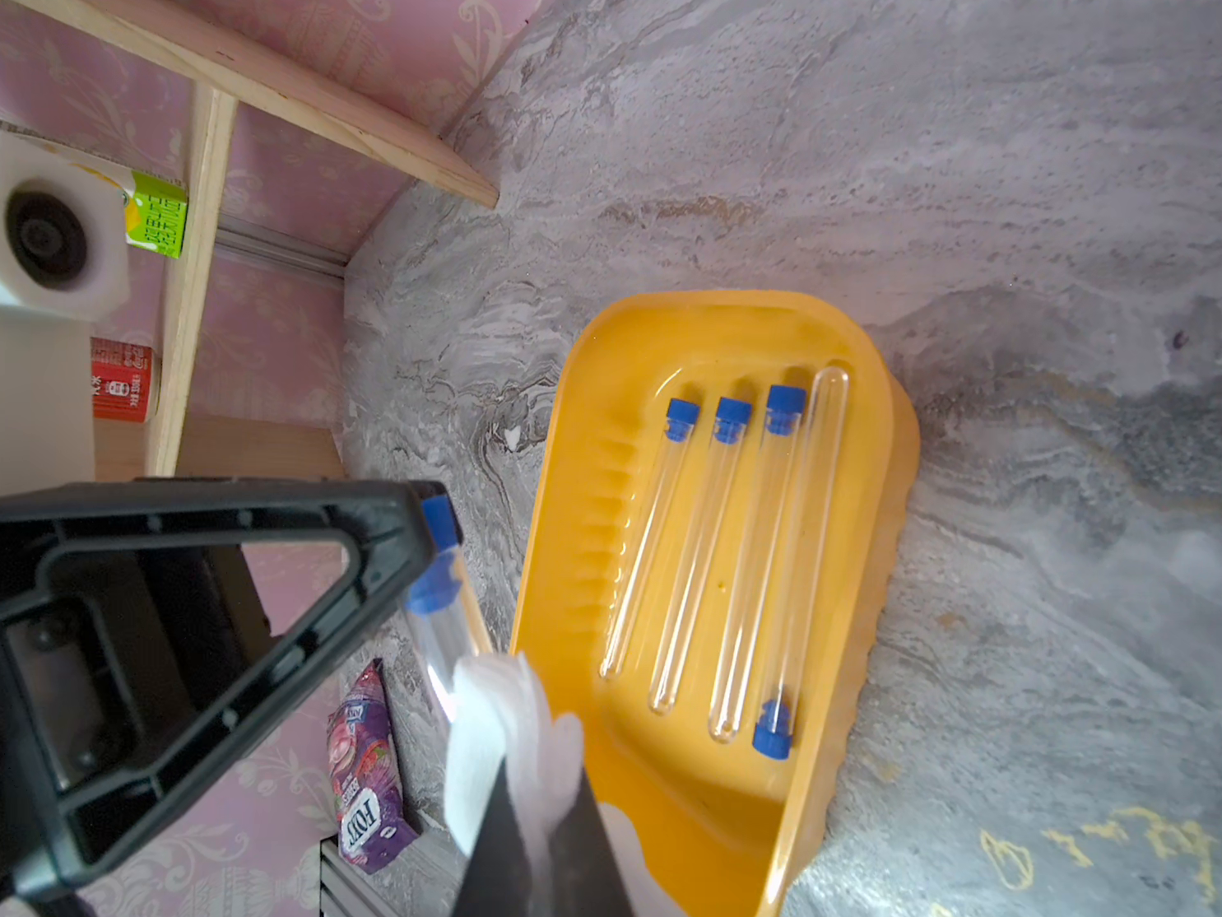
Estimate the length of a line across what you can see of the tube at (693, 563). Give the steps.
Real span ~ 15.9 cm
Edge pixels: (655, 712), (736, 400)
Span in the image = sqrt((736 - 655)**2 + (712 - 400)**2) = 322 px
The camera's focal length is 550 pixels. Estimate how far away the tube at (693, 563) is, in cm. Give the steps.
Distance = focal length * real span / span in the image = 550 * 15.9 / 322 = 27.2 cm
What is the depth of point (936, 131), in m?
0.223
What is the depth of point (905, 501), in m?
0.213
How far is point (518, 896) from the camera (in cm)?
6.5
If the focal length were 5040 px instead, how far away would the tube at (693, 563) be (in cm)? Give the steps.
Distance = focal length * real span / span in the image = 5040 * 15.9 / 322 = 248.9 cm
